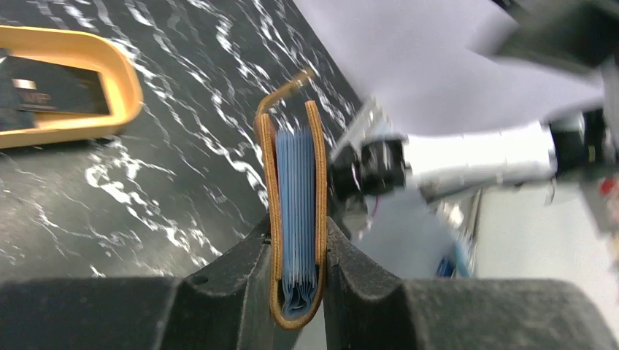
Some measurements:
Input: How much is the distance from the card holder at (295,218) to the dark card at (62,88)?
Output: Approx. 33.7 centimetres.
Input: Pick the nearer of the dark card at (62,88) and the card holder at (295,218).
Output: The card holder.
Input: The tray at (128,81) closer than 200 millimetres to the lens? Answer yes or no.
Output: No.
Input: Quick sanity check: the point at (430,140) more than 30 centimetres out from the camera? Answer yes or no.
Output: Yes.
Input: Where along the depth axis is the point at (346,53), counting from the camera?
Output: Approx. 71.2 centimetres.
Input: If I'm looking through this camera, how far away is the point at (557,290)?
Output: Approx. 3.2 centimetres.
